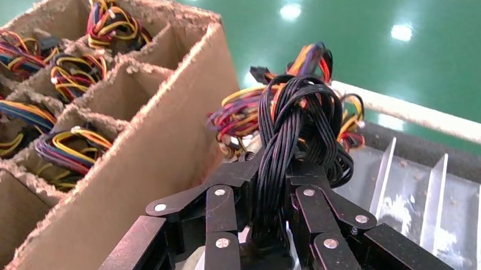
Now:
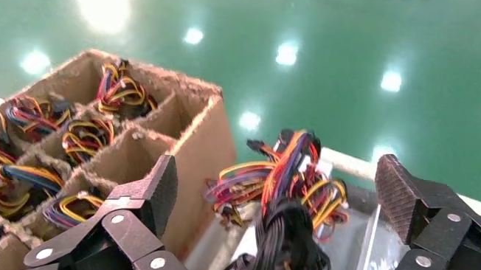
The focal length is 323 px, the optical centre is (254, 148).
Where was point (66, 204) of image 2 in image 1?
[59, 140]
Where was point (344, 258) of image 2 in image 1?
[357, 195]
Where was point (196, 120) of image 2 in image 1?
[194, 49]
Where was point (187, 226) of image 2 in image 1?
[191, 164]
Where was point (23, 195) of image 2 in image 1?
[16, 136]
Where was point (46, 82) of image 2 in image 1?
[29, 18]
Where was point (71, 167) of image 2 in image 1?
[64, 104]
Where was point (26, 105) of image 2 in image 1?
[9, 41]
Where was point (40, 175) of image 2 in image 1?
[30, 112]
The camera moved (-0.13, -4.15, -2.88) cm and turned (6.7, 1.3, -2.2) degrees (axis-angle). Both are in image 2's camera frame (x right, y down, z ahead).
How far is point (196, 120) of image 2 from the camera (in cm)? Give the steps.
Match in image 1: (194, 49)
Lens distortion: small
With the camera's turn undone = (194, 49) rotated by (-6.7, -1.3, 2.2) degrees = (191, 86)
Disparity in y = 86 - 120 = -34 px
Pixels from centre = 86 - 148 = -62 px
Depth = (focal length · move down - pixels from centre · move ahead) / disparity = (323 · (-4.15) - (-62) · (-2.88)) / (-34) = (-1340.45 - 178.56) / (-34) = -1519.01 / (-34) = 44.7 cm
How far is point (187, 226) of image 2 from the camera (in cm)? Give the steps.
Match in image 1: (191, 164)
Lens distortion: small
With the camera's turn undone = (191, 164) rotated by (-6.7, -1.3, 2.2) degrees = (181, 200)
Disparity in y = 200 - 226 = -26 px
Pixels from centre = 200 - 148 = 52 px
Depth = (focal length · move down - pixels from centre · move ahead) / disparity = (323 · (-4.15) - 52 · (-2.88)) / (-26) = (-1340.45 - (-149.76)) / (-26) = -1190.69 / (-26) = 45.8 cm
